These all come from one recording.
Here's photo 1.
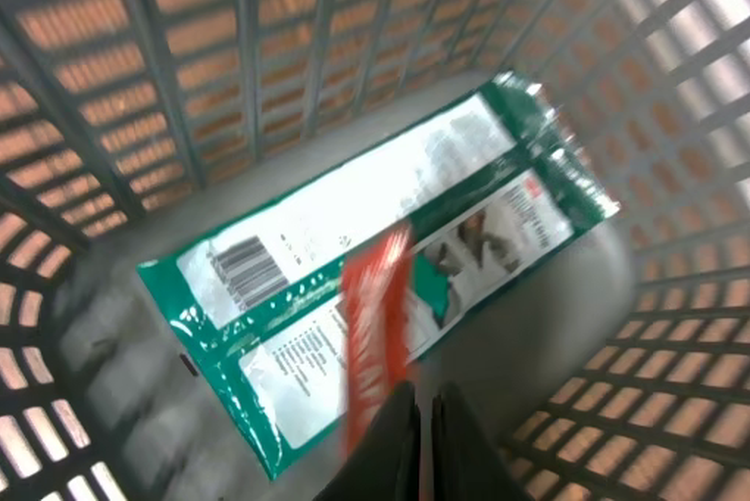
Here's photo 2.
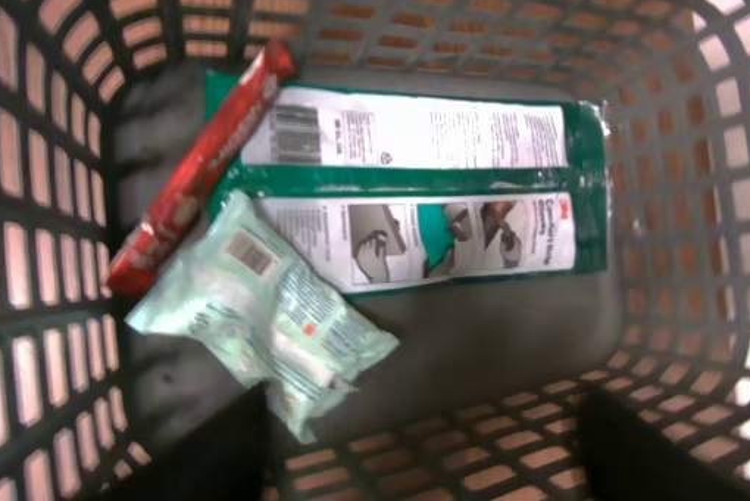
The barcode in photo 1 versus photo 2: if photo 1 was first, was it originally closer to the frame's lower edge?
Yes
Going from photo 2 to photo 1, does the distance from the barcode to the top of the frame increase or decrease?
Increase
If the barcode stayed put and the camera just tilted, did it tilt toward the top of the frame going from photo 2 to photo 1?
Yes
